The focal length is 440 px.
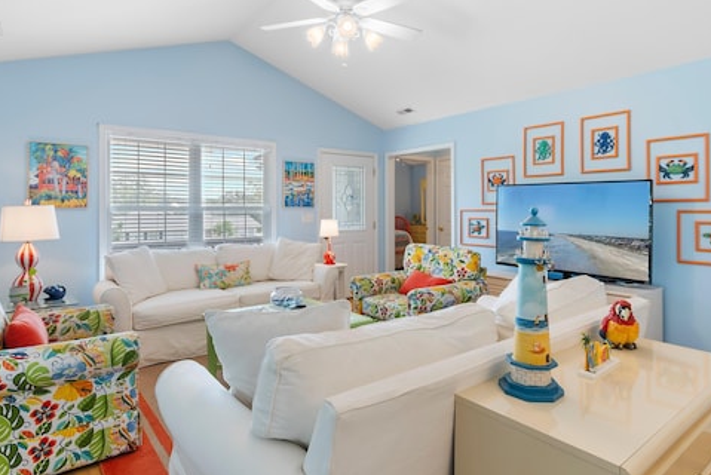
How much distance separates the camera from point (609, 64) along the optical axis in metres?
3.62

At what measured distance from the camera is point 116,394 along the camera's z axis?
7.27 feet

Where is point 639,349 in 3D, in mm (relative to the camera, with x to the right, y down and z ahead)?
(1051, 414, 1586)

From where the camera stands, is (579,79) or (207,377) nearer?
(207,377)

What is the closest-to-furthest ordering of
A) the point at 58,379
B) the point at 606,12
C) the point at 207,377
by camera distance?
the point at 207,377 → the point at 58,379 → the point at 606,12

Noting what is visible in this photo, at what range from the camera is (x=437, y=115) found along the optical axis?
212 inches

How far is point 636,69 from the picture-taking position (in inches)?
141

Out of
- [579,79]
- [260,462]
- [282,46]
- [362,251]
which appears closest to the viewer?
[260,462]

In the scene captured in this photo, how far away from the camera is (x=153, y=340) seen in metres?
3.61

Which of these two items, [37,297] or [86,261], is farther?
[86,261]

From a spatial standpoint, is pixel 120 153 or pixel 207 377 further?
pixel 120 153

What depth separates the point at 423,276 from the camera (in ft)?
12.6

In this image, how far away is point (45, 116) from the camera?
4019 mm

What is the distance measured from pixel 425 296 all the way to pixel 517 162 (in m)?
2.20

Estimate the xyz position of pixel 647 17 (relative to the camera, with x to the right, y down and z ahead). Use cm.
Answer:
(212, -159, 304)

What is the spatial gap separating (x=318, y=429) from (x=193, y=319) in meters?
3.05

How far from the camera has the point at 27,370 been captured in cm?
193

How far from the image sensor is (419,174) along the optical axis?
26.6 feet

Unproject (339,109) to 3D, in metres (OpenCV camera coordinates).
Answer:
(-0.21, -1.76, 5.93)

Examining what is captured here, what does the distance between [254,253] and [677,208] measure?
3.96m

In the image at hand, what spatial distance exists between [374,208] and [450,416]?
515 cm

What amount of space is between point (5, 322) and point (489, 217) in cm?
428

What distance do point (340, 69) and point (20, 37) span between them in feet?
9.51
